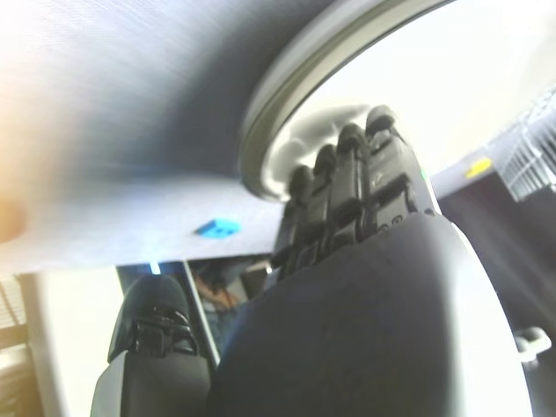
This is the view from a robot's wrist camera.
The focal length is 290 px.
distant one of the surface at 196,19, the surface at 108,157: The surface at 108,157.
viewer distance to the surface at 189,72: 12.8 cm.
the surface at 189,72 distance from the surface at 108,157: 6.4 cm.
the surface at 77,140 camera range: 13.7 cm.
